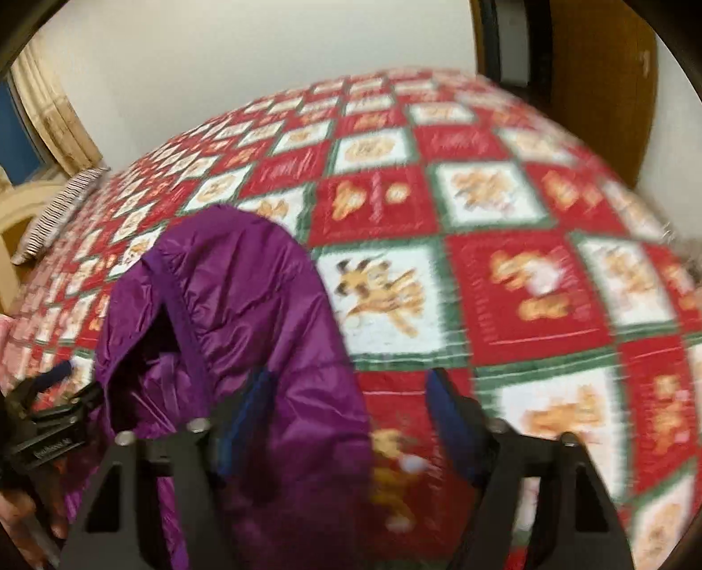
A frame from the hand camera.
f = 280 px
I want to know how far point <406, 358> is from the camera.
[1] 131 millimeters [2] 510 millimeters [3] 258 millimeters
[1]
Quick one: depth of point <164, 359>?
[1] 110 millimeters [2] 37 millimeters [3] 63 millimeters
[1]
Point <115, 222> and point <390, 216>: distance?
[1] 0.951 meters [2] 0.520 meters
[2]
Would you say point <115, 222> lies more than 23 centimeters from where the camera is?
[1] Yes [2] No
[1]
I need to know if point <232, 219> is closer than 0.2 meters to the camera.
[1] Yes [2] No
[1]
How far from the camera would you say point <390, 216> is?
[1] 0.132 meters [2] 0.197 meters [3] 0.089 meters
[2]
